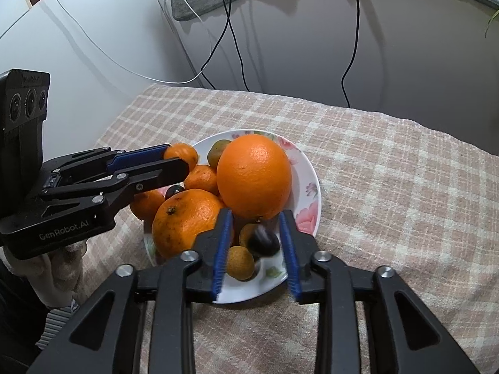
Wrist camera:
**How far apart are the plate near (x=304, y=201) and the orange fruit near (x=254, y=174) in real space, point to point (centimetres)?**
5.2 cm.

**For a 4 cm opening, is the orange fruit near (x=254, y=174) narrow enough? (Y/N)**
N.

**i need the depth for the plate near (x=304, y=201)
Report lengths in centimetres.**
17.5 cm.

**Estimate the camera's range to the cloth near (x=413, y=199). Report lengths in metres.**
0.167 m.

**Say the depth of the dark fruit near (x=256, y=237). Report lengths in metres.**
0.156 m.

